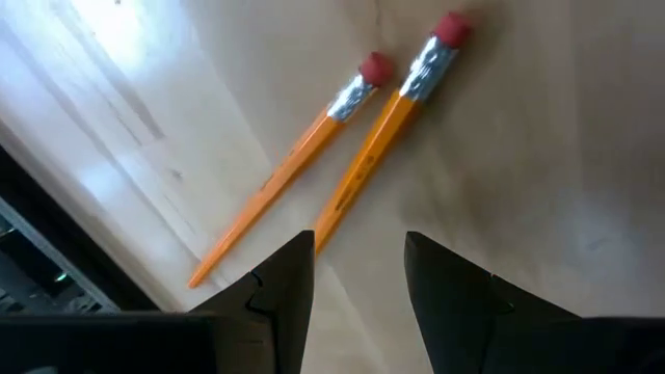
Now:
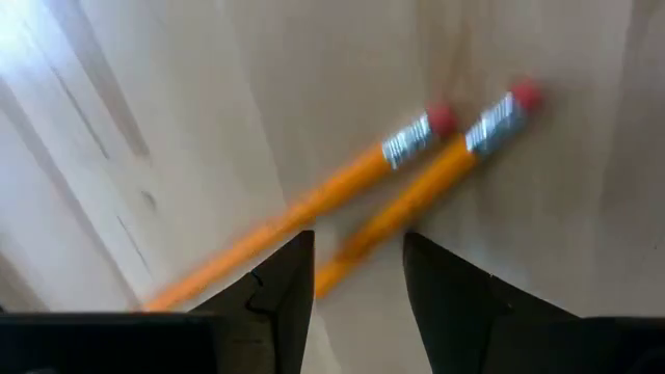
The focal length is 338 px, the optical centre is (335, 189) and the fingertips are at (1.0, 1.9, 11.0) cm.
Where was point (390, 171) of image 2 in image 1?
[343, 127]
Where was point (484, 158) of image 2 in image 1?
[423, 101]
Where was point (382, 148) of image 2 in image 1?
[331, 107]
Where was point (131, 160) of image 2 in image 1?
[155, 144]
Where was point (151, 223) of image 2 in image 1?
[185, 196]
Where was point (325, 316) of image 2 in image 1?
[335, 264]
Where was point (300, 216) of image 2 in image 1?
[284, 183]
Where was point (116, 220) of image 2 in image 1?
[164, 198]
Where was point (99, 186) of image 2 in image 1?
[144, 169]
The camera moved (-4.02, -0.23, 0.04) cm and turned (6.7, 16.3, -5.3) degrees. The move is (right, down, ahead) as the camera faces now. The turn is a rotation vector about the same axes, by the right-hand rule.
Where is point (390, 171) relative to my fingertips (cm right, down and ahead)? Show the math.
Match in image 1: (343, 127)
Lens distortion: small
Without the rotation = (343, 127) rotated by (-6.7, -16.3, 5.3) degrees = (249, 163)
Shift in x = 249 - 390 = -141 px
Pixels from centre = 249 - 335 = -86 px
Depth = (focal length × move right - pixels from centre × move ahead) / shift = (338 × (-4.02) - (-86) × 0.04) / (-141) = (-1358.76 - (-3.44)) / (-141) = -1355.32 / (-141) = 9.6 cm
Right of the camera = (x - centre x) × depth / focal length = (390 - 335) × 9.6 / 338 = 1.6 cm
Down from the camera = (y - centre y) × depth / focal length = (171 - 189) × 9.6 / 338 = -0.5 cm
From the fingertips = (right, down, depth) - fingertips = (1.6, -0.5, 9.6) - (1.0, 1.9, 11.0) = (0.6, -2.4, -1.4) cm
Would closing now pinch that exact spot? no
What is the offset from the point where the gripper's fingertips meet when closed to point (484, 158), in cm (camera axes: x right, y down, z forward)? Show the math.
Match in image 1: (423, 101)
Lens distortion: small
Without the rotation = (423, 101) rotated by (-6.7, -16.3, 5.3) degrees = (330, 148)
Shift in x = 330 - 484 = -154 px
Pixels from centre = 330 - 335 = -5 px
Depth = (focal length × move right - pixels from centre × move ahead) / shift = (338 × (-4.02) - (-5) × 0.04) / (-154) = (-1358.76 - (-0.2)) / (-154) = -1358.56 / (-154) = 8.8 cm
Right of the camera = (x - centre x) × depth / focal length = (484 - 335) × 8.8 / 338 = 3.9 cm
Down from the camera = (y - centre y) × depth / focal length = (158 - 189) × 8.8 / 338 = -0.8 cm
From the fingertips = (right, down, depth) - fingertips = (3.9, -0.8, 8.8) - (1.0, 1.9, 11.0) = (2.9, -2.7, -2.2) cm
Would closing now pinch that exact spot? no
